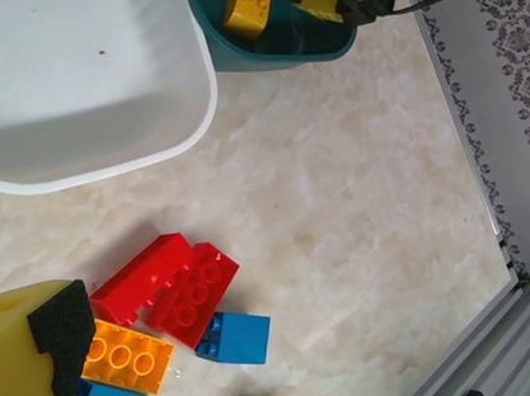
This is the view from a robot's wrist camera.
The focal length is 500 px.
If the goal is to get the orange brick seen at 130,357 nearer the photo's vertical midline, should I tap its left or right side?
=> Left
If you sort the orange brick seen at 130,357 and the blue brick seen at 239,338 by negative x ascending, which is at index 0, the orange brick seen at 130,357 or the blue brick seen at 239,338?
=> The blue brick
Poking the white tray seen at 38,8 so it moves away from the image's vertical centre line: left or right side?
=> Right
